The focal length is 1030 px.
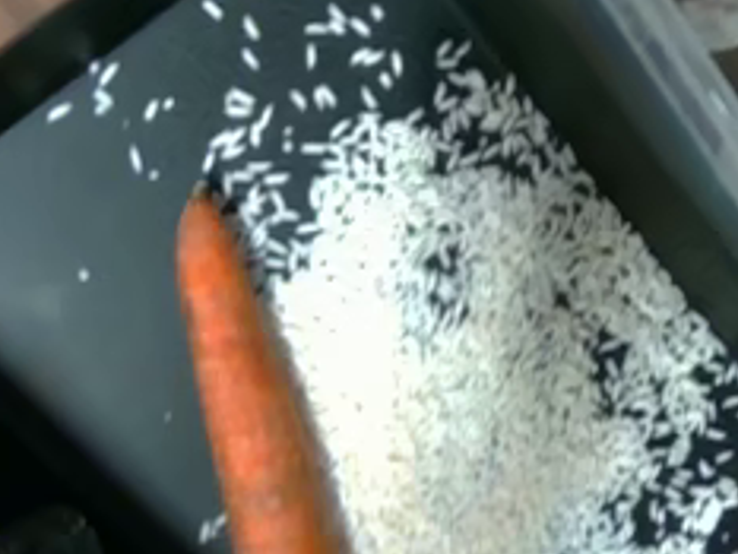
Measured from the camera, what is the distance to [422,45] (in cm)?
29.8

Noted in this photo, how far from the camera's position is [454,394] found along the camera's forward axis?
313 mm

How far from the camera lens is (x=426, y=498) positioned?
0.317m

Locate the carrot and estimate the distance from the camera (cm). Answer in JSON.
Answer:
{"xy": [258, 428], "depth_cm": 28.7}

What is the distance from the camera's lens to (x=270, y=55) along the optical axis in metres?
0.295

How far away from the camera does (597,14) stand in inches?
9.71

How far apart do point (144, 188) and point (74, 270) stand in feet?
0.094

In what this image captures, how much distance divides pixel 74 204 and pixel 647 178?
162mm

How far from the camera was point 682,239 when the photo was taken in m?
0.309

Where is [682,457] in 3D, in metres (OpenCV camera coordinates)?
(0.101, 0.059, 0.325)

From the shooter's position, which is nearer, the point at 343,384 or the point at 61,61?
the point at 61,61

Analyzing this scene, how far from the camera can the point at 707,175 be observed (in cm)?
26.3

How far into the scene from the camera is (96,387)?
30.4 centimetres

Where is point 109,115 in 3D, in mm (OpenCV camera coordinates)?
(-68, -44, 294)

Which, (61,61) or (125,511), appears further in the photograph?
(125,511)

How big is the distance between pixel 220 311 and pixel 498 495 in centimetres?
10.2

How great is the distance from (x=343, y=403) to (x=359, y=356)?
0.014 m
